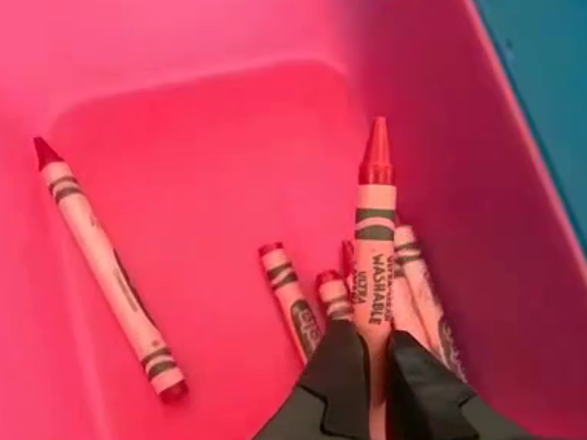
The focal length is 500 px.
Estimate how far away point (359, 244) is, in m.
0.101
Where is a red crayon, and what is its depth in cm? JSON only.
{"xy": [376, 181], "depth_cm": 10.0}
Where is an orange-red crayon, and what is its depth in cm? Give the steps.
Pixel: (162, 372)
Edges: (37, 137), (177, 397)
Size in the image = √((177 − 37)² + (397 − 137)²) = 295 px
Physical size ≈ 9.4 cm
Depth = focal length × physical size / size in the image = 500 × 9.4 / 295 = 15.9 cm
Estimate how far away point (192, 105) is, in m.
0.189
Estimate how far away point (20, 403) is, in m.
0.109
